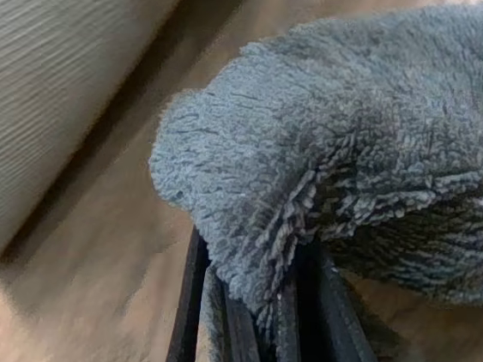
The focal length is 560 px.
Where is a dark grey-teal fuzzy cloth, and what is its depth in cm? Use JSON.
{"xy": [417, 136], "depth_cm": 10.9}
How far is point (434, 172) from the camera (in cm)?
11.2
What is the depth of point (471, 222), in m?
0.127
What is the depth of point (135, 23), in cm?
20.8
